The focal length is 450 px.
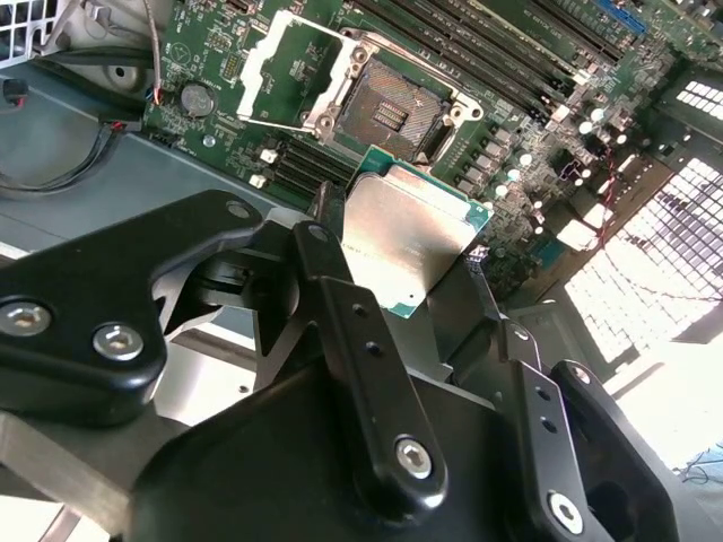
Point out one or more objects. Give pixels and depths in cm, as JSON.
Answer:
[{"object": "cpu cover", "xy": [292, 67], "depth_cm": 27.4}]

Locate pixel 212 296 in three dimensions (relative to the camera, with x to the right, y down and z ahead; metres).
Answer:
(-0.034, 0.007, 0.105)

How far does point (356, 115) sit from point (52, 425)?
260mm

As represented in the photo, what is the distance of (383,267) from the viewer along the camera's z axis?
154 millimetres

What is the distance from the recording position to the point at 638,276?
268 millimetres

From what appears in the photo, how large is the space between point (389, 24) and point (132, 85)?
17.5 cm

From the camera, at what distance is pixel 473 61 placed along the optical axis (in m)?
0.268

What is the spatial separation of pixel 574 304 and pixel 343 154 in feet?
0.614

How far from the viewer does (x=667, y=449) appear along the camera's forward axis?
0.521 meters

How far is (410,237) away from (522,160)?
0.183 m

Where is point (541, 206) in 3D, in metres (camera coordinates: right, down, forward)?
(0.132, -0.045, 0.324)

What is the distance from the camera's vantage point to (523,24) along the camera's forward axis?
0.839ft

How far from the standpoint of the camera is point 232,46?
0.268m

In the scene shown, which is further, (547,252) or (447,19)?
(547,252)

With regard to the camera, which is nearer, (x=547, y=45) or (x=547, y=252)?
(x=547, y=45)

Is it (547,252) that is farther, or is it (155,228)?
(547,252)

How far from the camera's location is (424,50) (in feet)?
0.870

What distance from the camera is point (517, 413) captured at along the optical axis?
0.279 feet
